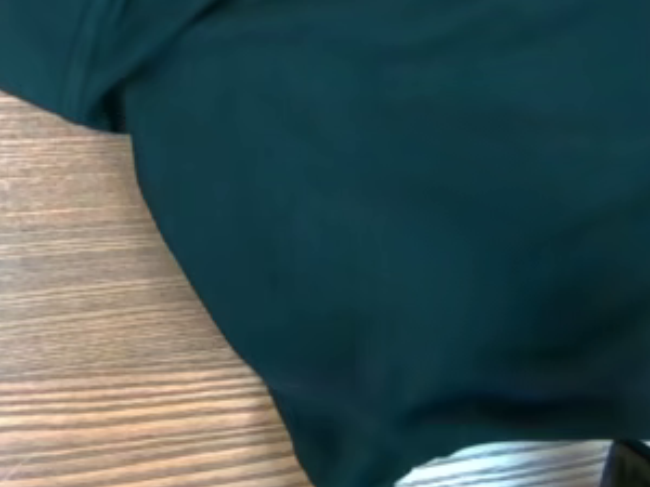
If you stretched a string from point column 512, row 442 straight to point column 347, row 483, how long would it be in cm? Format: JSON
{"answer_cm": 9.9}
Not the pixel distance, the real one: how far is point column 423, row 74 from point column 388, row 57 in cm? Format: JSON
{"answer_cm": 2.0}
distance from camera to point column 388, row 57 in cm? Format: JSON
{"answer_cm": 33.3}
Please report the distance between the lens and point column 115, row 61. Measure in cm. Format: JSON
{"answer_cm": 28.5}
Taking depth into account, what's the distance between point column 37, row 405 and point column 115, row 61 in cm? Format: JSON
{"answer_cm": 15.4}
